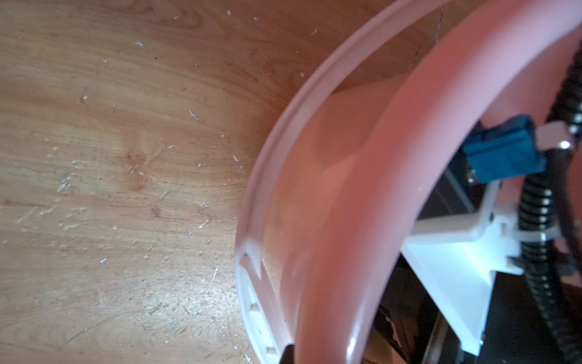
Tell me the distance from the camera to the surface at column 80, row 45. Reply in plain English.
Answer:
It's roughly 19.0 cm from the lens.
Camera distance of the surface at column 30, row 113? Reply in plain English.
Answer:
The camera is 18.8 cm from the surface at column 30, row 113.
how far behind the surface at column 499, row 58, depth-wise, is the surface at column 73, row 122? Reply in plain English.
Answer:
13.5 cm.
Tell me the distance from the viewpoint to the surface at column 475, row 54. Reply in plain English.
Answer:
That's 6.1 cm.
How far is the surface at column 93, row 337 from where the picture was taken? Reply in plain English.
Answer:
It's 21.8 cm away.
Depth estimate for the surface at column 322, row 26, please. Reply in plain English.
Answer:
Close to 23.3 cm.
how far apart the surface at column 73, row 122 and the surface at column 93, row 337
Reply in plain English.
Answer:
roughly 14.1 cm
